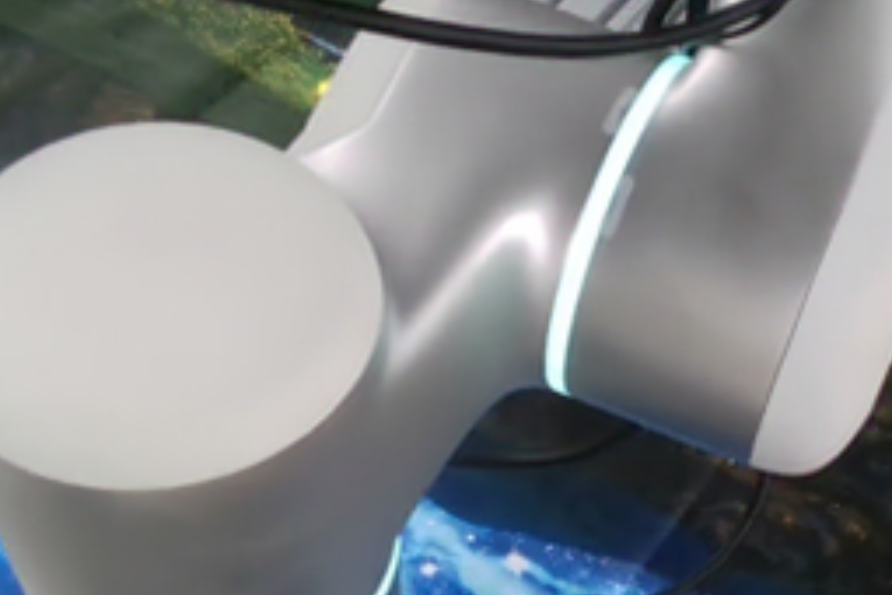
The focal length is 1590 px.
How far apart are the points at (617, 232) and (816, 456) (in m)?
0.079
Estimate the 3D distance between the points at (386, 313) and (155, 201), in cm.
5.5
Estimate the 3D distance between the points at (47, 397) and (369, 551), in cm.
11.5
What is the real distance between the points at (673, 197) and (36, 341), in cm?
16.4
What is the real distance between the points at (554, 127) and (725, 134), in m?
0.044
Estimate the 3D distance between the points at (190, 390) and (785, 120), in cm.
17.4
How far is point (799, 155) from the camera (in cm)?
40.2
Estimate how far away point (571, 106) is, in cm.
40.3
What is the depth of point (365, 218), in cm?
32.2
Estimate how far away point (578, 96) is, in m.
0.406
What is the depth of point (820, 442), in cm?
41.1
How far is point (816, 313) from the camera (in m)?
0.394
